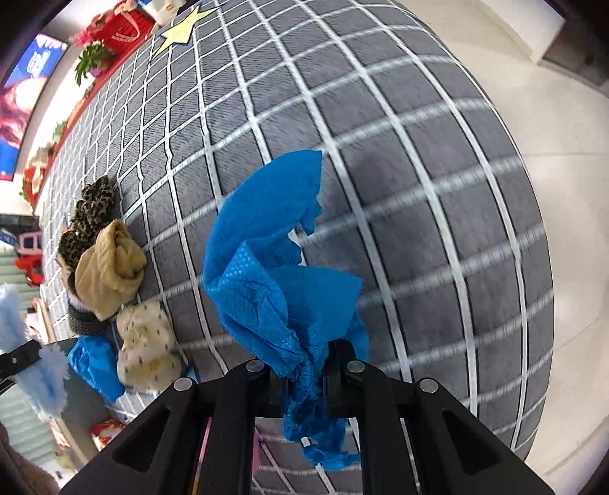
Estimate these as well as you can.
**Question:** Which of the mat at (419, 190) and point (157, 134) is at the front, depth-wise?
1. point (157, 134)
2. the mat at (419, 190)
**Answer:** 2.

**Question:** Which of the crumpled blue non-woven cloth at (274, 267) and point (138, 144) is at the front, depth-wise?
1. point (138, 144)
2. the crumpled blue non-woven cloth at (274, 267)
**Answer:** 2.

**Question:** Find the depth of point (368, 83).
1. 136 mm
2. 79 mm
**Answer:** 1.

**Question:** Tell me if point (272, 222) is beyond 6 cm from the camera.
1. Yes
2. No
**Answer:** 1.

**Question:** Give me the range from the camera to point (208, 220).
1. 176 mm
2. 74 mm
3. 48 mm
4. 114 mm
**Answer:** 1.

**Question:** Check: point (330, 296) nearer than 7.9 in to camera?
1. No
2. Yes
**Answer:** 2.

